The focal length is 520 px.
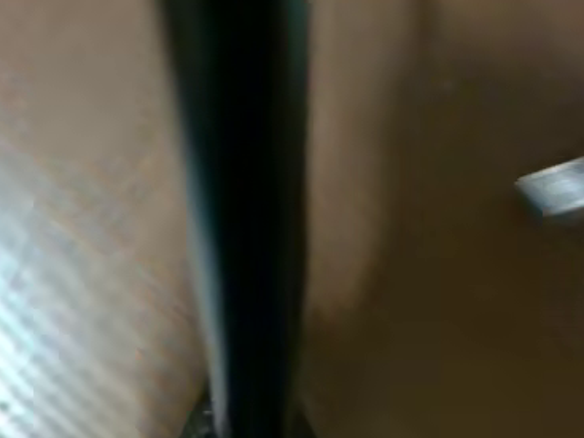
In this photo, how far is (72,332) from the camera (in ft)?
0.316

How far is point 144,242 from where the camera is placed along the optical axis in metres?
0.100

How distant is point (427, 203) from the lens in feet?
0.372

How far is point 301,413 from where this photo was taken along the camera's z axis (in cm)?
10.6

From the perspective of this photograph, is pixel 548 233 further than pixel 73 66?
Yes

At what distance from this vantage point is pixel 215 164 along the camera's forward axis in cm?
10.3

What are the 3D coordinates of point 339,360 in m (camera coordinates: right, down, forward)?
(0.010, 0.030, 0.108)

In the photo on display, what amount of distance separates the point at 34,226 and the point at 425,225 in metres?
0.080

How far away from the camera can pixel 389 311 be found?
4.37 inches

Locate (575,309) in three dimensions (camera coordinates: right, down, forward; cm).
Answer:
(6.2, 2.0, 12.1)

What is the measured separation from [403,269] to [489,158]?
3.1 centimetres

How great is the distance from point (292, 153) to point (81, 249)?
4.6 centimetres

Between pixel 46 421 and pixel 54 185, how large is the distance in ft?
0.152

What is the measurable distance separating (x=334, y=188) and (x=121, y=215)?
0.044 m

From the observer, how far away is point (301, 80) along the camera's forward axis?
10.7cm

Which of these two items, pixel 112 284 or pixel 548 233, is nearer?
pixel 112 284

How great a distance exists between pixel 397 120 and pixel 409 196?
1.6 cm

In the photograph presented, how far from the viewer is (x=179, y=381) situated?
10.1 centimetres

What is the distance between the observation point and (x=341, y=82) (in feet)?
0.359

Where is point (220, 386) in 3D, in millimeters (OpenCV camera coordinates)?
(-15, 34, 102)

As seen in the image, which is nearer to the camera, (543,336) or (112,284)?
(112,284)
